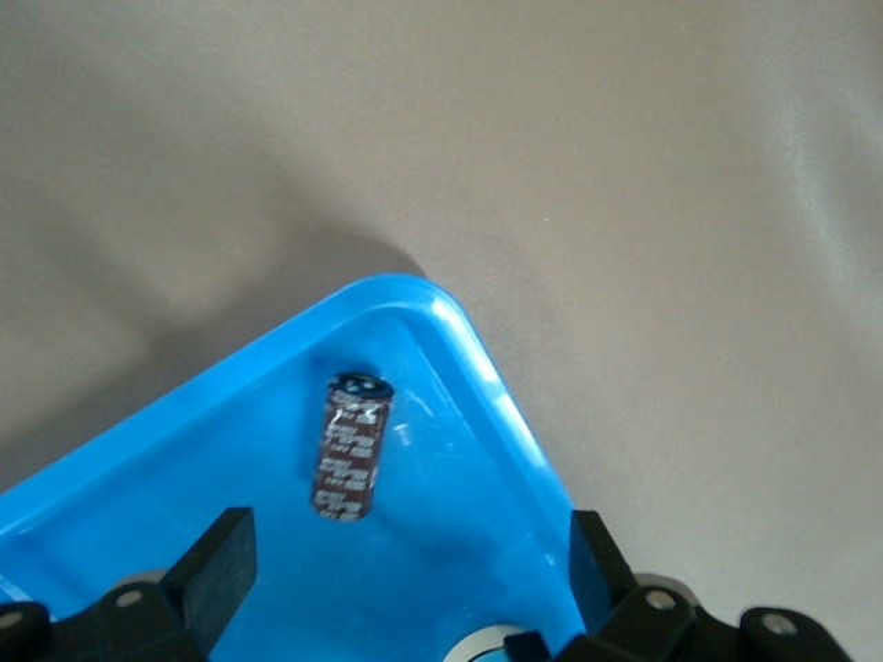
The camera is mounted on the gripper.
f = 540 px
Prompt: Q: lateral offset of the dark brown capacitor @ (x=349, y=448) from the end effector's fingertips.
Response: 3.1 cm to the left

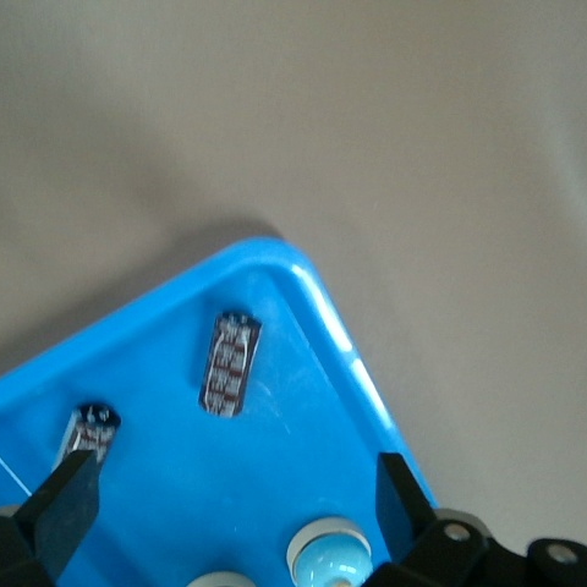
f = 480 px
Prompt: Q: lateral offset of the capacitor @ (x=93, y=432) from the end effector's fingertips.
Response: 9.3 cm to the left

